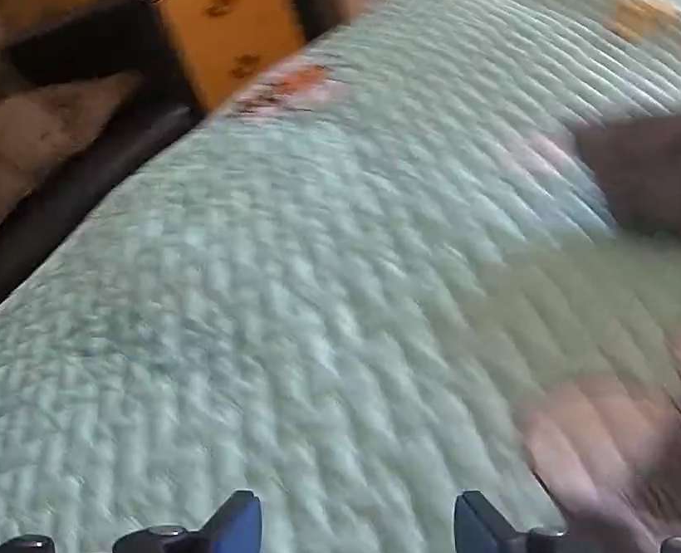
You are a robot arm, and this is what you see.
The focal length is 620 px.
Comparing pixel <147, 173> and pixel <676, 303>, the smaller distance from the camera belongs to pixel <676, 303>.
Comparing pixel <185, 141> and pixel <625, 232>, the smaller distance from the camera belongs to pixel <625, 232>.
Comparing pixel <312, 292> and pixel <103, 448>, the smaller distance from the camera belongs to pixel <103, 448>.
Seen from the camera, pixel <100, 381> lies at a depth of 11.9 inches.
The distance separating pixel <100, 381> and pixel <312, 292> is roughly 4.7 inches.
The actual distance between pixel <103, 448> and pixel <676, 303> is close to 10.5 inches.
